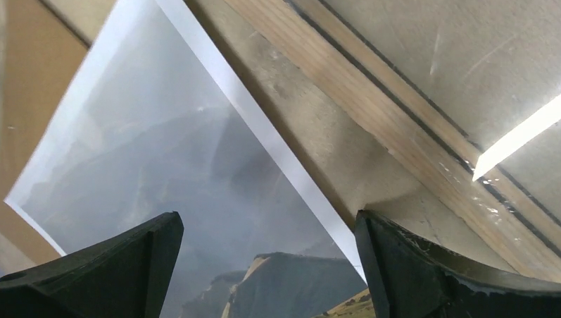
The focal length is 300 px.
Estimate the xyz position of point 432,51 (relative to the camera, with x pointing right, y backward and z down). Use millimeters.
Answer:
(54, -107, -39)

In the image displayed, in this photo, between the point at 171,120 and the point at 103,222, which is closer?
the point at 171,120

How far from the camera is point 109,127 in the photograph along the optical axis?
0.191 metres

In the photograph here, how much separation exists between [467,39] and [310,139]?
71 mm

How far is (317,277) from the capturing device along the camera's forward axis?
17.5 centimetres

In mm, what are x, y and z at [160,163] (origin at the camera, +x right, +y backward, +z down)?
(-74, -187, 3)

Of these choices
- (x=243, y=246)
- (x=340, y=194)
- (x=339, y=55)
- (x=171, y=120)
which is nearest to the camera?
(x=339, y=55)

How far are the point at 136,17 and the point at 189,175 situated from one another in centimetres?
8.7

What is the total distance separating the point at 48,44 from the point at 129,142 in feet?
0.238

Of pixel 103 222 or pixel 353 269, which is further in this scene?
pixel 103 222

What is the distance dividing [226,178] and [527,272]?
0.150 m

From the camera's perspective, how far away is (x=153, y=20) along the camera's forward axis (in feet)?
0.485

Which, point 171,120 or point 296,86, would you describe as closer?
point 296,86

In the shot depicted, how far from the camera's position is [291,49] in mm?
127

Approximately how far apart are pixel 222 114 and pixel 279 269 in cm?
10.0

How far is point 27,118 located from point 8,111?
0.073ft

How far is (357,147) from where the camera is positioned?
134mm

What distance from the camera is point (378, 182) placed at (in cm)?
13.7

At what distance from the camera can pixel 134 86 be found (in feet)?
0.552

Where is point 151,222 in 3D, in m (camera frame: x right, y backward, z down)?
(-0.053, -0.124, 0.026)

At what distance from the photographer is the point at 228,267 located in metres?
0.206

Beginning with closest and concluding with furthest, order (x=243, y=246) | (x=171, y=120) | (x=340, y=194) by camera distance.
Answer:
(x=340, y=194), (x=171, y=120), (x=243, y=246)

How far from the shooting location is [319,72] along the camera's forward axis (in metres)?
0.127
